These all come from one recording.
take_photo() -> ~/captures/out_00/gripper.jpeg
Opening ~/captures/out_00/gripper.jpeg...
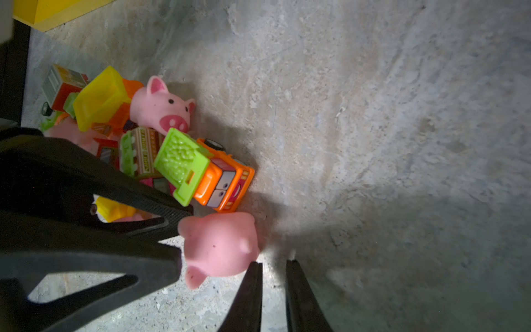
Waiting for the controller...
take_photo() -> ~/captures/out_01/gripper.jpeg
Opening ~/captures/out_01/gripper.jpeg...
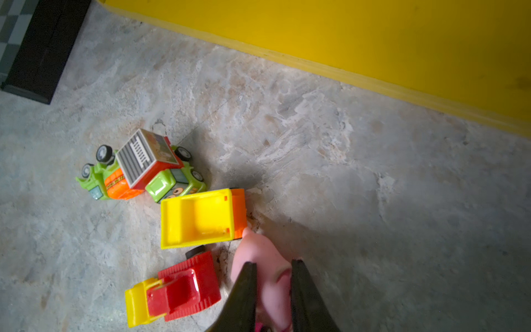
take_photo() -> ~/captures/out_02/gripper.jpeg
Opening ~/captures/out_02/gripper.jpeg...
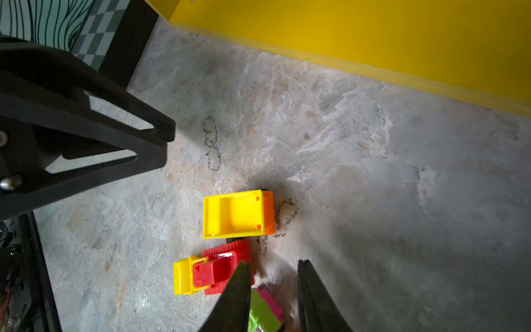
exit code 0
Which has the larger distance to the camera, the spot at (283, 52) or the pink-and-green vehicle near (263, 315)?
spot at (283, 52)

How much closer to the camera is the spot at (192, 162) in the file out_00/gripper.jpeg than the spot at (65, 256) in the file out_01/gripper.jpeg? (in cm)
8.2

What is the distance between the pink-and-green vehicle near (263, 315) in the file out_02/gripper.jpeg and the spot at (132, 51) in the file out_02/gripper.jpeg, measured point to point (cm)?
35.7

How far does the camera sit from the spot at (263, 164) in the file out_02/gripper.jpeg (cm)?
15.3

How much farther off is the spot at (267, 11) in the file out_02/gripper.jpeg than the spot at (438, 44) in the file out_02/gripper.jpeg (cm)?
6.8

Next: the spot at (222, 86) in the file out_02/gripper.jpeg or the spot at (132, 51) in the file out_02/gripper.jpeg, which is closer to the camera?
spot at (222, 86) in the file out_02/gripper.jpeg

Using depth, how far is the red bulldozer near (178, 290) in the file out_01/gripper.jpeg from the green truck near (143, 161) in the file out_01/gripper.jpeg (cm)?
7.3

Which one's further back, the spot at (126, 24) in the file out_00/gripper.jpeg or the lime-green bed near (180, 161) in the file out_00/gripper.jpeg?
spot at (126, 24) in the file out_00/gripper.jpeg

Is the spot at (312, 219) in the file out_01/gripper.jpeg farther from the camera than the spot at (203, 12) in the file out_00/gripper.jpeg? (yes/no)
no

